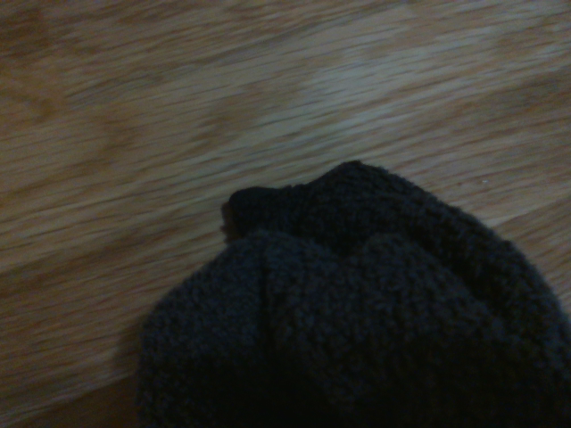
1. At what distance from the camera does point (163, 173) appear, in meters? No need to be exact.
0.20
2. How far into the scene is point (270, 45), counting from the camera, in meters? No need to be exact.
0.21
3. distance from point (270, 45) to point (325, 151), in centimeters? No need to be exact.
5
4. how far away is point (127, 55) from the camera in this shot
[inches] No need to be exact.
8
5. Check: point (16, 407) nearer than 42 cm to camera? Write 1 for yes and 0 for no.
1
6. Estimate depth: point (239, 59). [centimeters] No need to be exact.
21
